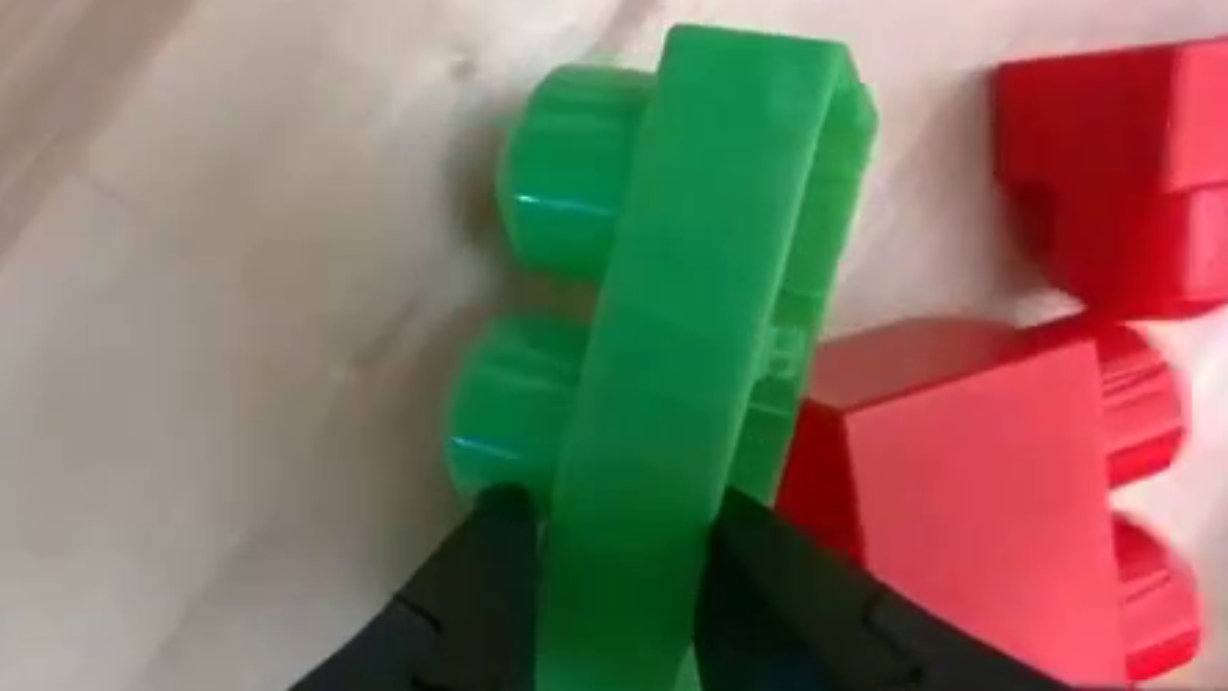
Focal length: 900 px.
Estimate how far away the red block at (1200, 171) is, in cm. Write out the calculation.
Real size ≈ 3.4 cm
Endpoints: (1187, 42), (1215, 306)
Size in pixels = √((1215 - 1187)² + (306 - 42)²) = 265 px
Depth = focal length · real size / size in pixels = 900 · 3.4 / 265 = 11.5 cm
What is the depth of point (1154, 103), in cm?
10.9
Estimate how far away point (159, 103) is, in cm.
11.7
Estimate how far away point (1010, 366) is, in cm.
11.3
